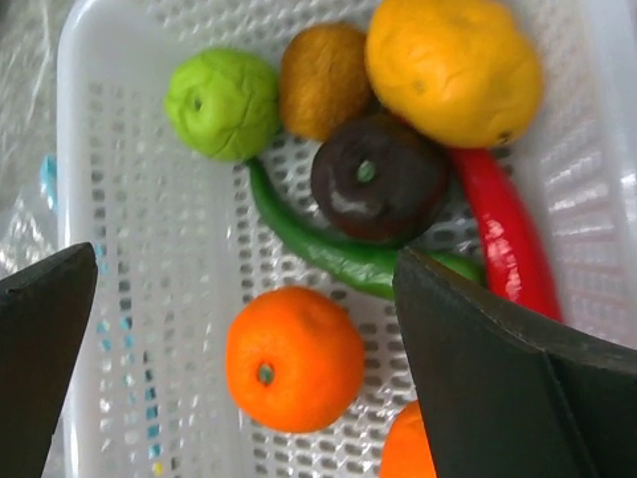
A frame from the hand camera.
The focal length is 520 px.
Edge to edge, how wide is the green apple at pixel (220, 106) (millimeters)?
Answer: approximately 63mm
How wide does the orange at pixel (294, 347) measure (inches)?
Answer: approximately 2.8in
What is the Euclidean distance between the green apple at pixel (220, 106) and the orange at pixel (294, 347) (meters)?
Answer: approximately 0.130m
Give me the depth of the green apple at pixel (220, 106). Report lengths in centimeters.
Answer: approximately 27.9cm
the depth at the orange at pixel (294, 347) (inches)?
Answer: approximately 9.9in
